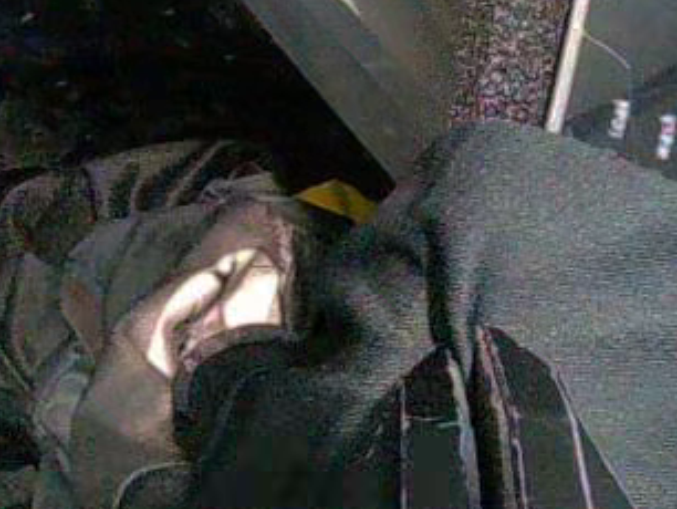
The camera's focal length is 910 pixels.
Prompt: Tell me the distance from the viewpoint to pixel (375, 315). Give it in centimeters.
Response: approximately 12.2 cm

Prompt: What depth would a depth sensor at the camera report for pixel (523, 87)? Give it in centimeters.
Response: approximately 15.4 cm

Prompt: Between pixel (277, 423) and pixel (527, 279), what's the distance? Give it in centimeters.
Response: approximately 4.0 cm

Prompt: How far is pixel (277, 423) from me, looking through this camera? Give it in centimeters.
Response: approximately 12.6 cm

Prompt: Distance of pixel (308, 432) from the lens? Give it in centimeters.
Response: approximately 12.1 cm

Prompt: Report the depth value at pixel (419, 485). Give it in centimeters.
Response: approximately 7.8 cm

